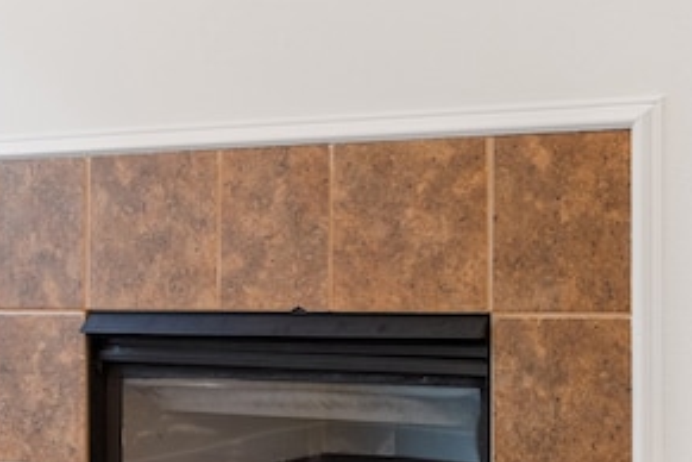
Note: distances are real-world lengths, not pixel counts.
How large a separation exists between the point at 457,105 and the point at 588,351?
459 mm

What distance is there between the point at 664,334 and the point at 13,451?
1265 millimetres

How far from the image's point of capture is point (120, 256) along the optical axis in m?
2.54

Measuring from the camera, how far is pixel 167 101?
2545 millimetres

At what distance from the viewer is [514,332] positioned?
2207mm

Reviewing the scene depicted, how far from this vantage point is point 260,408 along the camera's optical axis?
2.47m

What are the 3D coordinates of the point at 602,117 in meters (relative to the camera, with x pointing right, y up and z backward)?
(0.40, 0.18, -2.17)

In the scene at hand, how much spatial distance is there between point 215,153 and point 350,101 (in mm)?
274

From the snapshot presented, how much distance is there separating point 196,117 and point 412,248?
50cm

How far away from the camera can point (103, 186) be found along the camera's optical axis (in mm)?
2573

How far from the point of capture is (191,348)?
2495 millimetres

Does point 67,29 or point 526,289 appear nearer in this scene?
point 526,289

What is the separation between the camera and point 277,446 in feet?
8.07

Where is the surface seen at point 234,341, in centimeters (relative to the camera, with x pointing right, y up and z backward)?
(-20, -20, -246)

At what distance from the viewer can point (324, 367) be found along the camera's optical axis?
2368 mm

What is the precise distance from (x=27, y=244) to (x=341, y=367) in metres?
0.70

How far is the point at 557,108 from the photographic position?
221cm

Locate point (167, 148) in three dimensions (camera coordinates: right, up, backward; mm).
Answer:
(-323, 147, -2519)

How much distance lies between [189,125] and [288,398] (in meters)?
0.52

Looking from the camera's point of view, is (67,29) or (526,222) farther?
(67,29)
